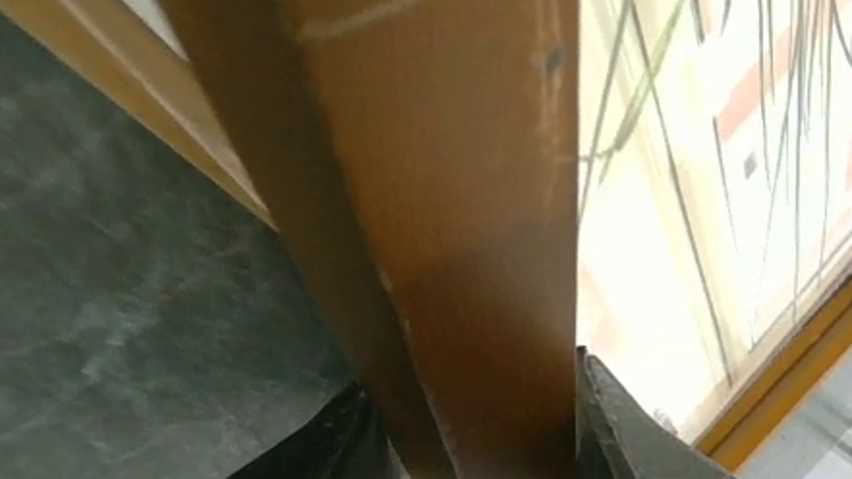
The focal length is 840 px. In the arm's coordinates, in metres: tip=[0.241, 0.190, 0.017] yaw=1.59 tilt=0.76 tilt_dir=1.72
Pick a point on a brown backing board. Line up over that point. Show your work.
Brown backing board: pixel (451, 159)
Going straight down, the gripper lands at: (442, 334)
Error right in the image ~ -0.025 m
Error up in the image ~ 0.073 m
Image right, in the arm's axes = (cos(yaw), sin(yaw)) = (cos(1.59), sin(1.59)) = (-0.019, 1.000)
Image up, in the arm's axes = (-sin(yaw), cos(yaw)) = (-1.000, -0.019)
Move = error right * image right + error up * image up = -0.025 * (-0.019, 1.000) + 0.073 * (-1.000, -0.019) = (-0.073, -0.026) m
New position = tip + move = (0.241, 0.190) + (-0.073, -0.026) = (0.168, 0.164) m
Distance to move = sqrt((-0.073)**2 + (-0.026)**2) = 0.077 m
Lined up before the move (within 0.02 m)? 0.077 >= 0.02, so no
